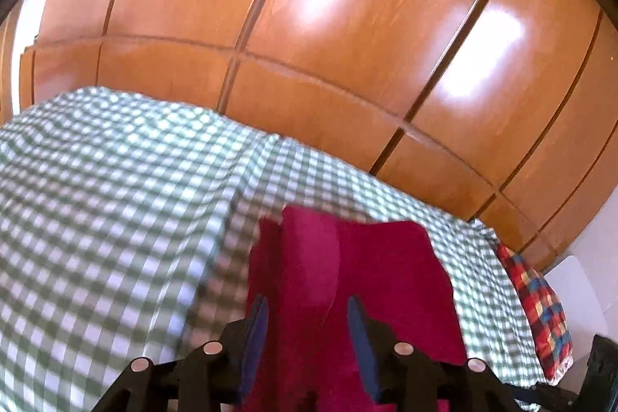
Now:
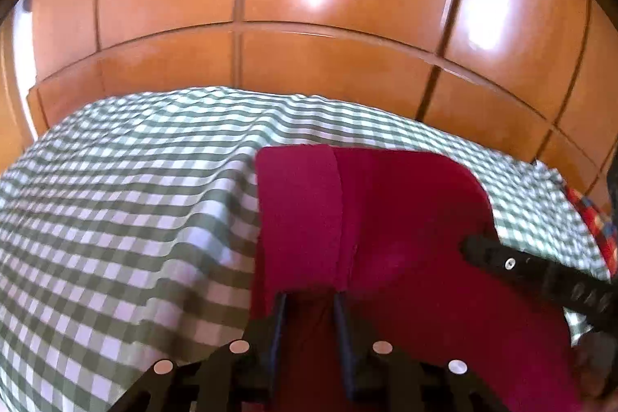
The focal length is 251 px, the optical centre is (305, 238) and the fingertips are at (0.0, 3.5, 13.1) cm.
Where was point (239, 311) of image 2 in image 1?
[221, 324]
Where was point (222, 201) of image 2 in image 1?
[213, 241]
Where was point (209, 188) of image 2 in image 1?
[200, 224]
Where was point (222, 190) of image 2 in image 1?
[213, 231]
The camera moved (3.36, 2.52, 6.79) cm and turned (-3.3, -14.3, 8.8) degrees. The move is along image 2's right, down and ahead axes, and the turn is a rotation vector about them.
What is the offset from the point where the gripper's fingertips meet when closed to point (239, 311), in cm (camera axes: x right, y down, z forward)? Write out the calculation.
In image 1: (221, 324)
Lens distortion: small
Without the rotation = (221, 324) rotated by (3.3, 14.3, -8.8) degrees = (299, 311)
Shift in x = 299 - 239 = 60 px
Pixels from centre = 299 - 305 = -6 px
Depth = (focal length * move right - pixels from centre * move ahead) / shift = (251 * 3.36 - (-6) * 6.79) / 60 = (843.36 - (-40.74)) / 60 = 884.1 / 60 = 14.7 cm
Right of the camera: about -4.1 cm
Down from the camera: about 4.5 cm
From the fingertips = (right, down, depth) - fingertips = (-4.1, 4.5, 14.7) - (0.0, 3.5, 13.1) = (-4.1, 1.0, 1.6) cm
Between the fingers? maybe
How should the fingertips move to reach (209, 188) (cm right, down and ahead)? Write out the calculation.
In image 1: (200, 224)
Lens distortion: small
Without the rotation = (200, 224) rotated by (3.3, 14.3, -8.8) degrees = (266, 221)
Shift in x = 266 - 209 = 57 px
Pixels from centre = 266 - 305 = -39 px
Depth = (focal length * move right - pixels from centre * move ahead) / shift = (251 * 3.36 - (-39) * 6.79) / 57 = (843.36 - (-264.81)) / 57 = 1108.17 / 57 = 19.4 cm
Right of the camera: about -8.0 cm
Down from the camera: about -4.2 cm
From the fingertips = (right, down, depth) - fingertips = (-8.0, -4.2, 19.4) - (0.0, 3.5, 13.1) = (-8.0, -7.7, 6.3) cm
Between the fingers? no
